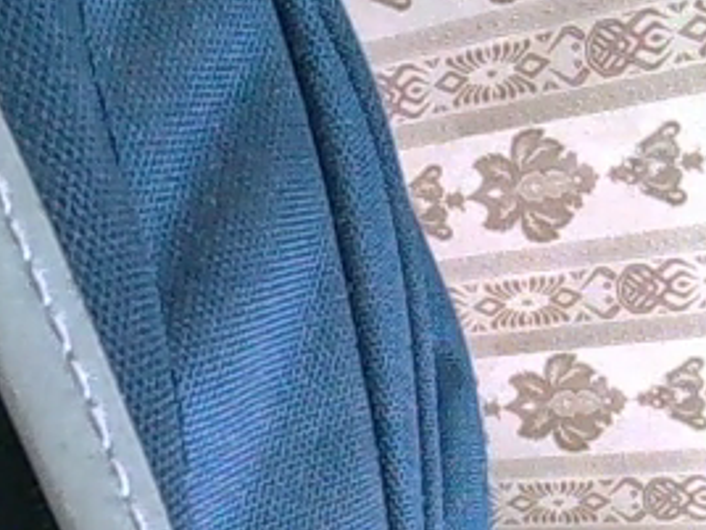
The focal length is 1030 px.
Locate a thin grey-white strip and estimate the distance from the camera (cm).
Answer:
(30,309), 7.6 cm

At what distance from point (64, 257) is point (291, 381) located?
4.5cm

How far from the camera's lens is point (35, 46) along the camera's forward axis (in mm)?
94

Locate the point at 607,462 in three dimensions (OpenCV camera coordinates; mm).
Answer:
(163, 129, 685)

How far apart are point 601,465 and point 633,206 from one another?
0.170m

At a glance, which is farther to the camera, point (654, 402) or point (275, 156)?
point (654, 402)

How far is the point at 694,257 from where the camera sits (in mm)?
636

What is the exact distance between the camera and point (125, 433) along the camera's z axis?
0.256 ft

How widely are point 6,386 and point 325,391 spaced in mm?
59

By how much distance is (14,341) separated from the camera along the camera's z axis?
75mm

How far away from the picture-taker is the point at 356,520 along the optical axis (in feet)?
0.415

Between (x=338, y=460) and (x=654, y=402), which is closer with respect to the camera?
(x=338, y=460)

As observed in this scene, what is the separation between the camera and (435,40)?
64.2 centimetres

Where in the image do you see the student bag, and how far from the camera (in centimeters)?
(312, 370), 12.8 centimeters

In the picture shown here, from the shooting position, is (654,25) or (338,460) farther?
(654,25)

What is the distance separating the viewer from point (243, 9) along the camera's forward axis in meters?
0.135

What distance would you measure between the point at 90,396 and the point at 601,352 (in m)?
0.616

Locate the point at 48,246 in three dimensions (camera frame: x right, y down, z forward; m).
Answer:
(-0.024, -0.002, 0.081)

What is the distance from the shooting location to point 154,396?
0.092 metres
